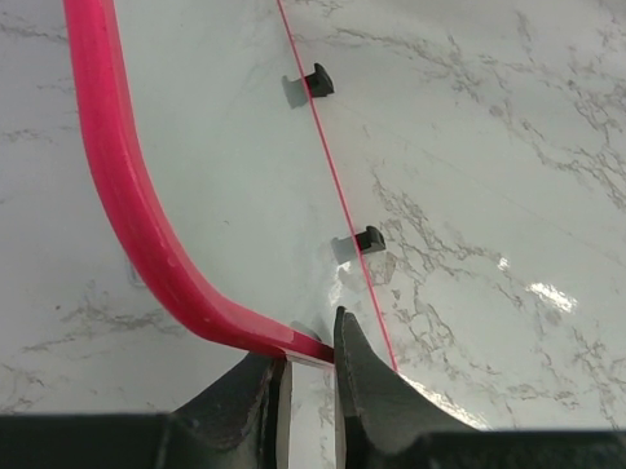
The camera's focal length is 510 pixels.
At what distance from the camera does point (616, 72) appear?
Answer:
516 millimetres
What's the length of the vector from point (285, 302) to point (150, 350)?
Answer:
97 millimetres
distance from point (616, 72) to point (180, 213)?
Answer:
453 millimetres
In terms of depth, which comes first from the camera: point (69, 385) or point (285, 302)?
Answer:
point (69, 385)
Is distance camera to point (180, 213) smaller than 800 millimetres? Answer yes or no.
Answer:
yes
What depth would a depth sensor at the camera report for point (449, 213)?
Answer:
412 millimetres
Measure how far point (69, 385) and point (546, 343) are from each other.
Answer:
337 millimetres
